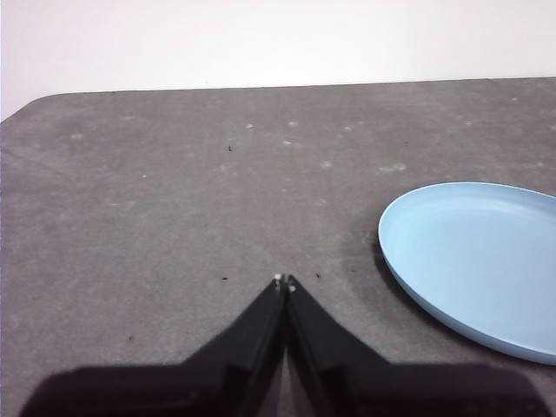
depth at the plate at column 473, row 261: 31.6 centimetres.
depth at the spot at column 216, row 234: 35.4 centimetres.
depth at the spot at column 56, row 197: 40.5 centimetres.
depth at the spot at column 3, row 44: 65.8 centimetres.
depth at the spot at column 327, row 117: 61.0 centimetres.
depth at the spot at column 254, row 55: 71.8 centimetres.
